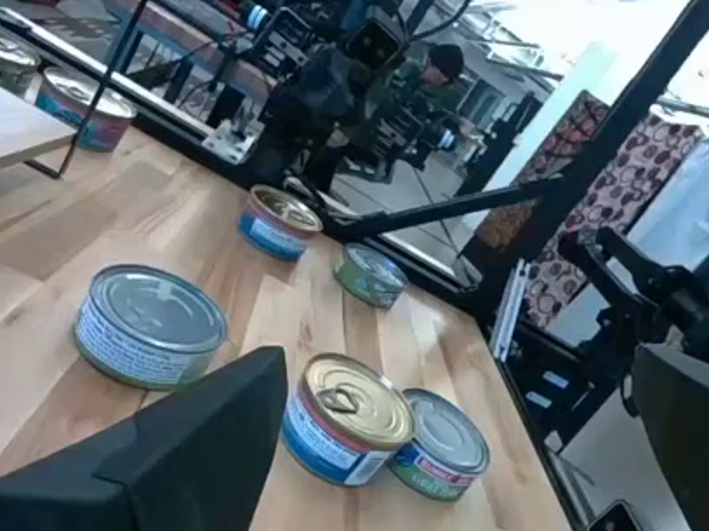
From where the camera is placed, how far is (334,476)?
356mm

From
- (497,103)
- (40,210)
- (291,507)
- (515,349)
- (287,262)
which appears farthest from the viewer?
(497,103)

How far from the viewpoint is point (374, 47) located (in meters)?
0.578

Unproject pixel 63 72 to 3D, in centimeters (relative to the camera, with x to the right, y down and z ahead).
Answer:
(-29.6, -19.9, 61.3)

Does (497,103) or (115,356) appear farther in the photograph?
(497,103)

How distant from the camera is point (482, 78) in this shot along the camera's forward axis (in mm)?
3178

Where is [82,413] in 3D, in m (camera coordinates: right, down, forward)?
(-0.140, 0.078, 0.307)

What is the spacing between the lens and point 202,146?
724 millimetres

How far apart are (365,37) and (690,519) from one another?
0.562 metres

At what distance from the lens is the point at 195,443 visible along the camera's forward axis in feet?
0.241

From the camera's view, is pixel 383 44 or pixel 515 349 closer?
pixel 383 44

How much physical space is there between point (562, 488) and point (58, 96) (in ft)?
1.976

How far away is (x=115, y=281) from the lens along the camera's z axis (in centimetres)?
35.6

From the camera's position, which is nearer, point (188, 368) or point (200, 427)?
point (200, 427)

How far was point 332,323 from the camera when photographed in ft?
1.806

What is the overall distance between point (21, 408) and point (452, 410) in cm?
29.3

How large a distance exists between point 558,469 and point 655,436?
49.5 centimetres

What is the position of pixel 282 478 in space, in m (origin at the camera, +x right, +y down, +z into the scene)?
(-0.042, 0.127, 0.340)

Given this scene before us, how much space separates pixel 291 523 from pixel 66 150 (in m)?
0.419

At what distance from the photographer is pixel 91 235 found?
458 mm

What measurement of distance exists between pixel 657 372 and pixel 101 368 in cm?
31.9

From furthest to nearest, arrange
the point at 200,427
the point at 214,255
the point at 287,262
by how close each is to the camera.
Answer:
the point at 287,262
the point at 214,255
the point at 200,427

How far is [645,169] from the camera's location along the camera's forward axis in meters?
1.804
